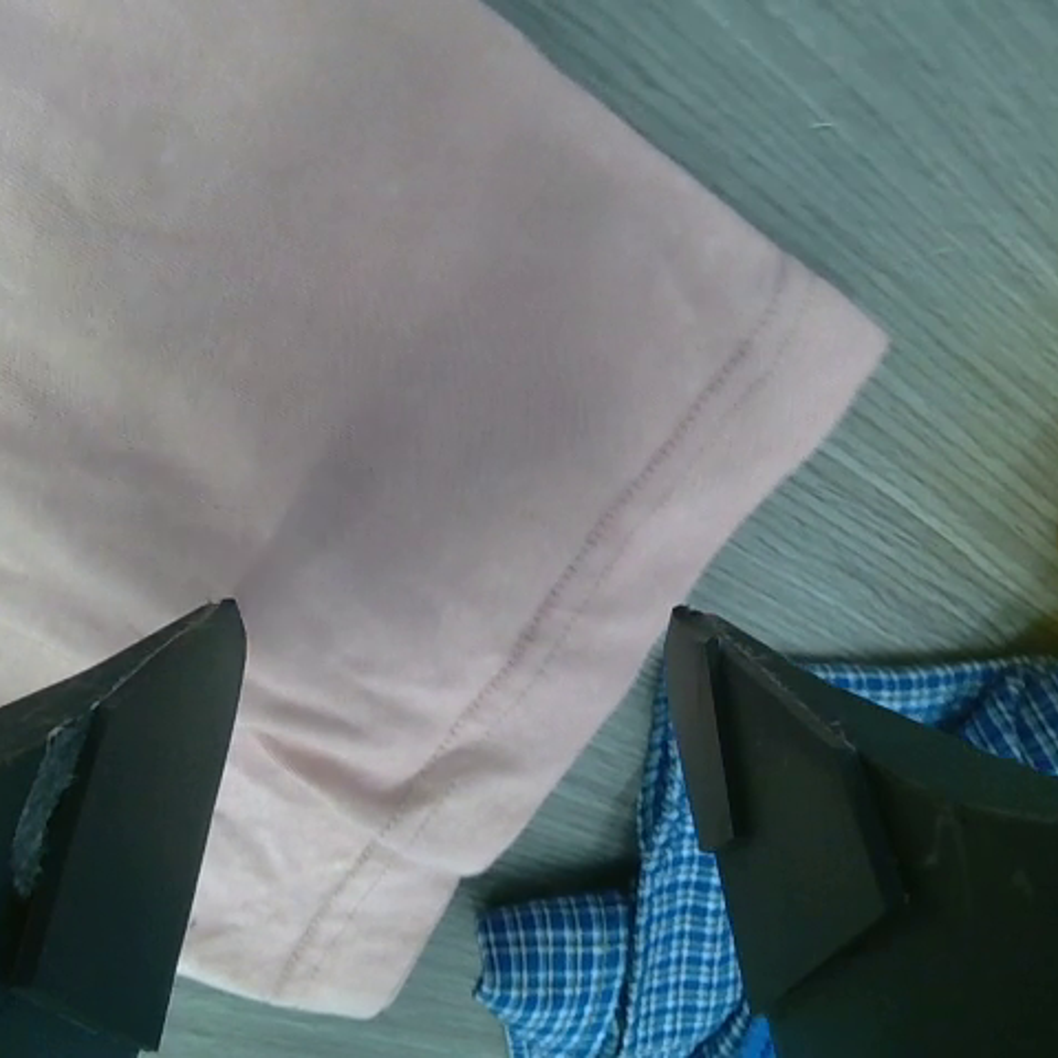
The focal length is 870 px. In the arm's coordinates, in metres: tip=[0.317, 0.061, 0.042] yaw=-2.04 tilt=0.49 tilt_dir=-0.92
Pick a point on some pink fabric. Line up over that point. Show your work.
Pink fabric: at (300, 309)
Where the gripper would land: (425, 554)
Gap right in the image ≈ -0.022 m
Gap up in the image ≈ 0.050 m
Image right, in the arm's axes = (cos(yaw), sin(yaw)) = (cos(-2.04), sin(-2.04)) = (-0.452, -0.892)
Image up, in the arm's axes = (-sin(yaw), cos(yaw)) = (0.892, -0.452)
Move = gap right × image right + gap up × image up = -0.022 × (-0.452, -0.892) + 0.050 × (0.892, -0.452) = (0.055, -0.003) m
Target = tip + move = (0.317, 0.061) + (0.055, -0.003) = (0.372, 0.058) m
Length of the move = √(0.055² + (-0.003)²) = 0.055 m
Lined up to begin with (within 0.02 m)? 0.055 ≥ 0.02, so no
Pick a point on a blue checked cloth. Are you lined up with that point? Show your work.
Blue checked cloth: at (598, 975)
Where the gripper would land: (425, 554)
Gap right in the image ≈ 0.039 m
Gap up in the image ≈ -0.112 m
Image right, in the arm's axes = (cos(yaw), sin(yaw)) = (cos(-2.04), sin(-2.04)) = (-0.452, -0.892)
Image up, in the arm's axes = (-sin(yaw), cos(yaw)) = (0.892, -0.452)
Move = gap right × image right + gap up × image up = 0.039 × (-0.452, -0.892) + (-0.112) × (0.892, -0.452) = (-0.118, 0.016) m
Target = tip + move = (0.317, 0.061) + (-0.118, 0.016) = (0.199, 0.077) m
Length of the move = √((-0.118)² + 0.016²) = 0.119 m
Lined up (within 0.02 m)? 0.119 ≥ 0.02, so no
